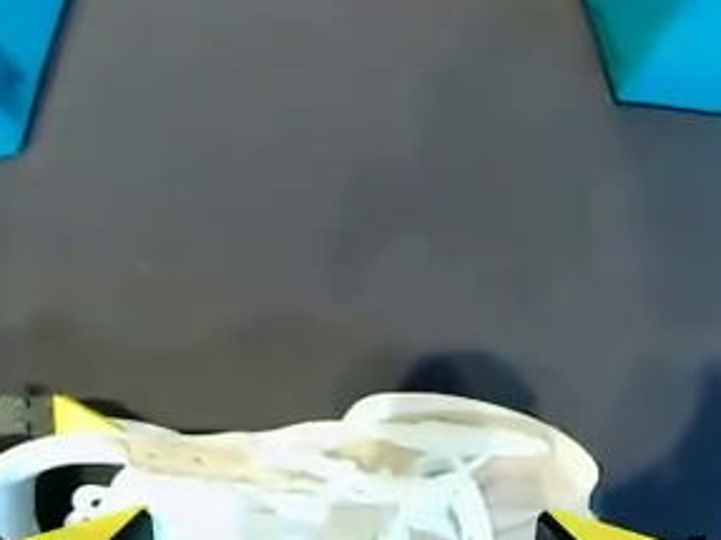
the point at (267, 380) distance to camera (cm)	27
the point at (553, 214) depth value (cm)	28
the point at (38, 149) depth estimate (cm)	32
the point at (38, 149) → the point at (553, 214) length (cm)	34
the point at (491, 247) depth (from camera) (cm)	28
the point at (491, 247) ↔ the point at (629, 114) distance (cm)	14
depth to the point at (629, 114) (cm)	30
the point at (267, 380) to the point at (257, 234) straight line (cm)	8
